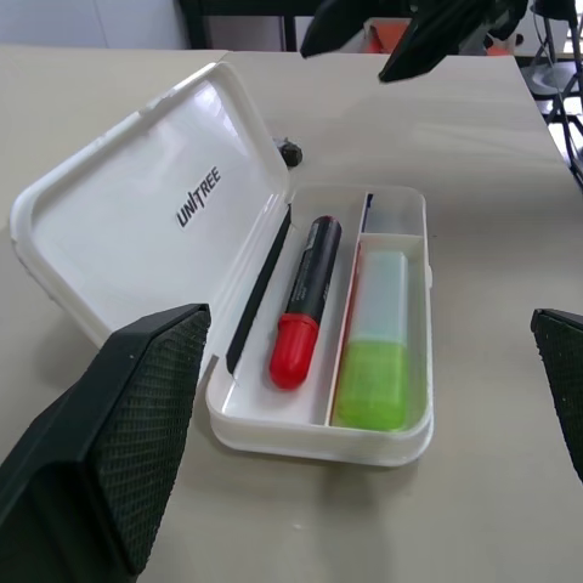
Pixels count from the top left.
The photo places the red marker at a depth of 21 cm.
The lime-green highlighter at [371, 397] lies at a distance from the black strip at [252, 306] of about 7 cm.
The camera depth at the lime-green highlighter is 17 cm.
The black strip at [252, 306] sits 22 cm from the camera.
